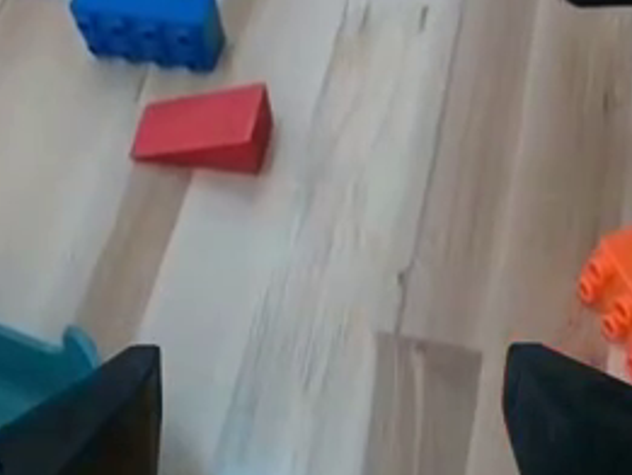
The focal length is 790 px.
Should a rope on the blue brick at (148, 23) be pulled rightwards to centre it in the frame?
Yes.
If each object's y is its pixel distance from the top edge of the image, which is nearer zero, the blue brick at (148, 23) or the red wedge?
The blue brick.
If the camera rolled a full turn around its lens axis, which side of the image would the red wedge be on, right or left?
Left.
